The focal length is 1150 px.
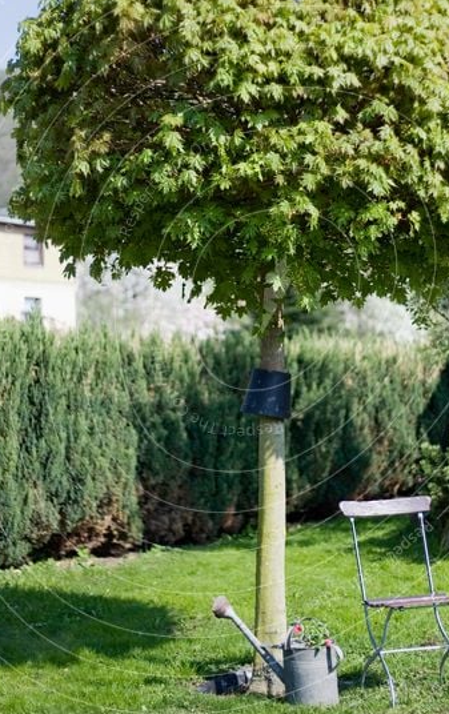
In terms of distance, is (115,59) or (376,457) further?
(376,457)

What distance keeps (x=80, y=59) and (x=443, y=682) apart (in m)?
4.35

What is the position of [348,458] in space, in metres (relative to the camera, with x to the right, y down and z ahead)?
(1.65, 1.35, 15.23)

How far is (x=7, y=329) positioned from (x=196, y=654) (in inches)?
194

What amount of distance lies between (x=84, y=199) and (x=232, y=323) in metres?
32.4

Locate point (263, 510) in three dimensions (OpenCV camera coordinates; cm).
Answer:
(26, 101, 760)

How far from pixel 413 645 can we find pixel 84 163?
4.01 meters

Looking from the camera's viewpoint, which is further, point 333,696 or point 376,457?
point 376,457

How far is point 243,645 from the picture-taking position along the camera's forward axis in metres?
8.50

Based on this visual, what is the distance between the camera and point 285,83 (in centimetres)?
641

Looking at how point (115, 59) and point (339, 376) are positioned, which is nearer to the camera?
point (115, 59)

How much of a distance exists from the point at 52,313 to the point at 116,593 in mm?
25647

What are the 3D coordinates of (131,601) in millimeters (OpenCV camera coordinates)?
(-832, 2186, 10372)

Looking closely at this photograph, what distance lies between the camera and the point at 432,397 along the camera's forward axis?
51.7 ft

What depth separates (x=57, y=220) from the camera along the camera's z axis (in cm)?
735

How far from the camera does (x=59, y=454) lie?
40.5 feet

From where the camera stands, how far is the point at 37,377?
12.3 m

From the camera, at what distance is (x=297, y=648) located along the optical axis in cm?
687

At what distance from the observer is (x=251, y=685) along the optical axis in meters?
7.41

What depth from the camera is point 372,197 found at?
255 inches

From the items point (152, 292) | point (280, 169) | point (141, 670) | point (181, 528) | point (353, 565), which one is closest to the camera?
point (280, 169)

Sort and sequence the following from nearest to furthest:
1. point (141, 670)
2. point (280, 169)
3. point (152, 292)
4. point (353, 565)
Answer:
1. point (280, 169)
2. point (141, 670)
3. point (353, 565)
4. point (152, 292)

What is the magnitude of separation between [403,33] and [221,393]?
28.6ft
